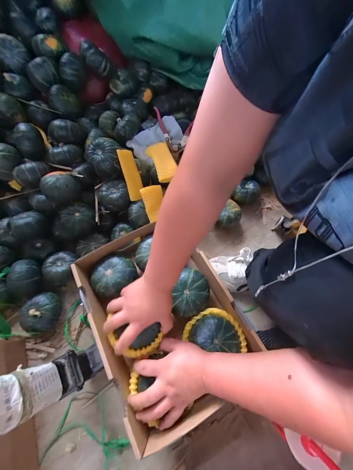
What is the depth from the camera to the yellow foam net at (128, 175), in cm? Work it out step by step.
Edges: (123, 149), (138, 200)
Physical size across the line of sight ≈ 15.5 cm
Size in pixels = √((138 − 123)² + (200 − 149)²) = 53 px
Focal length ≈ 190 px
Depth = focal length × physical size / size in pixels = 190 × 15.5 / 53 = 55.6 cm
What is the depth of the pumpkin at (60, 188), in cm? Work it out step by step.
Edges: (39, 188), (81, 188)
Physical size across the line of sight ≈ 11.3 cm
Size in pixels = 81 − 39 = 42 px
Depth = focal length × physical size / size in pixels = 190 × 11.3 / 42 = 51.1 cm
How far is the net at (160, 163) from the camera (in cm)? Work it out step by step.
Edges: (153, 144), (170, 181)
Physical size across the line of sight ≈ 12.2 cm
Size in pixels = √((170 − 153)² + (181 − 144)²) = 41 px
Depth = focal length × physical size / size in pixels = 190 × 12.2 / 41 = 56.5 cm
